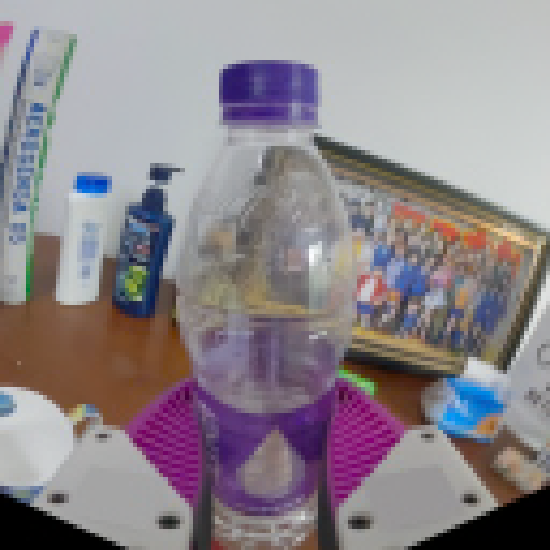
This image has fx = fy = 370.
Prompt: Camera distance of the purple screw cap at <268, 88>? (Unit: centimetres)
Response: 8.4 centimetres

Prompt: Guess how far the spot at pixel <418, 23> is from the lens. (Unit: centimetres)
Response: 54.6 centimetres

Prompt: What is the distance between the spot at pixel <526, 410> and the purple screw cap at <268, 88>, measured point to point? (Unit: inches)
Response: 27.6 inches

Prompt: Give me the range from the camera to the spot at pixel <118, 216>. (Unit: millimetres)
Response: 691 millimetres

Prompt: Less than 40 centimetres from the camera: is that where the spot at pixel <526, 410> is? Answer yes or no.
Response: no

